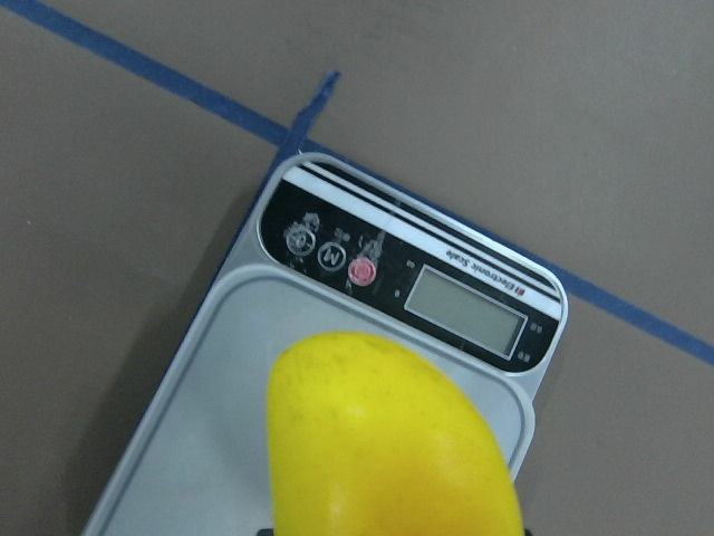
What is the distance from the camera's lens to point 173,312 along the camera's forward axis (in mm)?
231

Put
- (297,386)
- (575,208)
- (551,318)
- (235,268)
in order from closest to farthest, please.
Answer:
(297,386) < (235,268) < (551,318) < (575,208)

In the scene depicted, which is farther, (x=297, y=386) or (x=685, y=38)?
(x=685, y=38)

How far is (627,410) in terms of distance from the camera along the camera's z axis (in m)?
0.27

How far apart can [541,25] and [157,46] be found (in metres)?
0.19

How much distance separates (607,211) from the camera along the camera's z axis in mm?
266

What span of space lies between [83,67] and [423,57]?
15.5 centimetres

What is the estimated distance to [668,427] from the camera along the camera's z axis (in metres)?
0.27

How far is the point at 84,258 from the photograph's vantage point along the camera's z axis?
226 mm

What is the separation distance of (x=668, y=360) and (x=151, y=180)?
0.27 metres

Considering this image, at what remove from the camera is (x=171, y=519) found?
0.685ft

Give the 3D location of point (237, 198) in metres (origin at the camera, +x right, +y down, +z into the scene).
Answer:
(-0.055, -0.033, 0.236)

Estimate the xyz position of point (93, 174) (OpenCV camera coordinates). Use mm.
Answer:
(-116, -42, 227)

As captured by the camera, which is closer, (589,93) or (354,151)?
(354,151)

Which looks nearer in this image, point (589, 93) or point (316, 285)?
point (316, 285)

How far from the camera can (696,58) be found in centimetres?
27.6

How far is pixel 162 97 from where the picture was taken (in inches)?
9.12

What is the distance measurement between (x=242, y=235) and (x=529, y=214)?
0.14 metres

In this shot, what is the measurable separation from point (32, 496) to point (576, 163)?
0.972ft

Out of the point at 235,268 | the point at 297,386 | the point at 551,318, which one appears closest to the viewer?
the point at 297,386

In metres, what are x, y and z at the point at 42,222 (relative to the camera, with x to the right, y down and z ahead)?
(-0.136, -0.021, 0.223)

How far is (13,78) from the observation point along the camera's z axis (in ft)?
0.73

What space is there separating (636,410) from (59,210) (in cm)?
29.6
